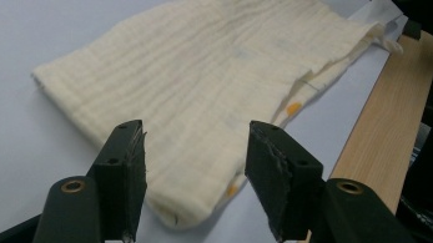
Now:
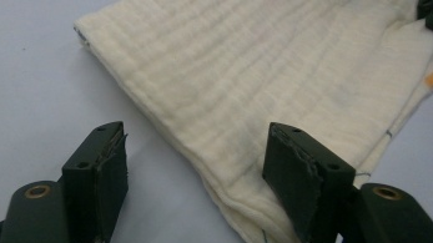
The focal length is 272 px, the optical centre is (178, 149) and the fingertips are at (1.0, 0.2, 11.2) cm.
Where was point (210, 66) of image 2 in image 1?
[137, 100]
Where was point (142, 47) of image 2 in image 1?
[85, 88]
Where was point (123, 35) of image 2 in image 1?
[70, 80]
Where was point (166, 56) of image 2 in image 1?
[103, 94]
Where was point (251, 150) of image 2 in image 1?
[168, 155]
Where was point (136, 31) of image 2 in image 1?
[80, 77]
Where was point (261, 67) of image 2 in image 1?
[175, 101]
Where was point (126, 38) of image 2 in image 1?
[72, 81]
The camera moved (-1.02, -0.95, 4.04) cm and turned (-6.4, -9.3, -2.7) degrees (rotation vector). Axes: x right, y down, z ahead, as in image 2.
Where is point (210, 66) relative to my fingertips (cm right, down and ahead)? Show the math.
Match in image 1: (137, 100)
Lens distortion: small
Without the rotation = (137, 100) rotated by (6.4, 9.3, 2.7) degrees = (184, 68)
Disparity in x = 184 − 210 = -26 px
Pixels from centre = 184 − 178 = 6 px
Depth = (focal length × move right − pixels from centre × move ahead) / disparity = (272 × (-1.02) − 6 × 4.04) / (-26) = (-277.44 − 24.24) / (-26) = -301.68 / (-26) = 11.6 cm
Right of the camera = (x − centre x) × depth / focal length = (210 − 178) × 11.6 / 272 = 1.4 cm
Down from the camera = (y − centre y) × depth / focal length = (66 − 149) × 11.6 / 272 = -3.5 cm
Offset = (right, down, depth) − fingertips = (1.4, -3.5, 11.6) − (1.0, 0.2, 11.2) = (0.4, -3.7, 0.4) cm
Between the fingers? no
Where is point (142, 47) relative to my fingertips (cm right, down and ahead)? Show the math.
Match in image 1: (85, 88)
Lens distortion: small
Without the rotation = (85, 88) rotated by (6.4, 9.3, 2.7) degrees = (134, 55)
Disparity in x = 134 − 142 = -8 px, too small to triangulate
Depth ≈ 11.4 cm
Right of the camera = (x − centre x) × depth / focal length = (142 − 178) × 11.4 / 272 = -1.5 cm
Down from the camera = (y − centre y) × depth / focal length = (47 − 149) × 11.4 / 272 = -4.3 cm
Offset = (right, down, depth) − fingertips = (-1.5, -4.3, 11.4) − (1.0, 0.2, 11.2) = (-2.5, -4.5, 0.2) cm
Between the fingers? no
